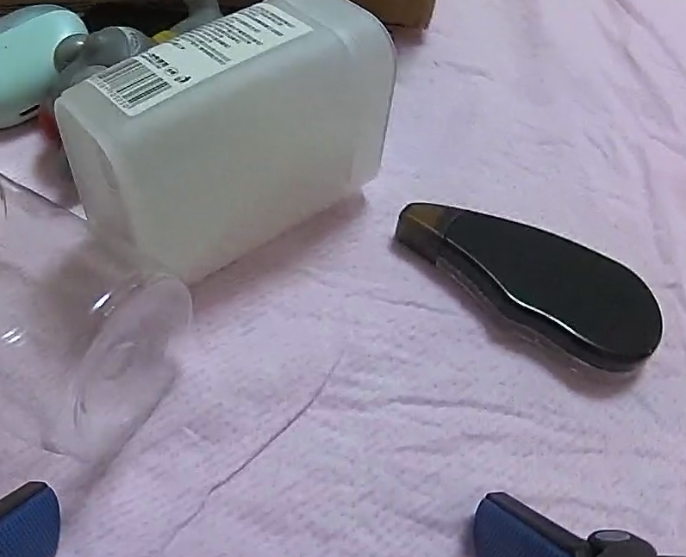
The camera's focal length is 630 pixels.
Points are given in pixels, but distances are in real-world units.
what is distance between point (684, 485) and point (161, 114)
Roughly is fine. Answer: 17 centimetres.
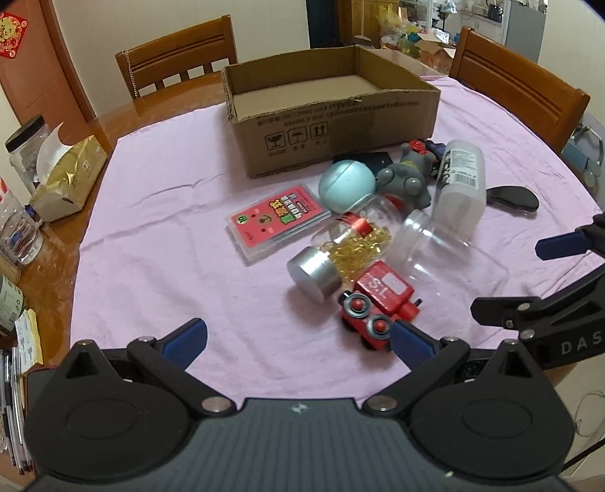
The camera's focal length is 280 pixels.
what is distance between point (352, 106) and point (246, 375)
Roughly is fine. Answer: 27 centimetres.
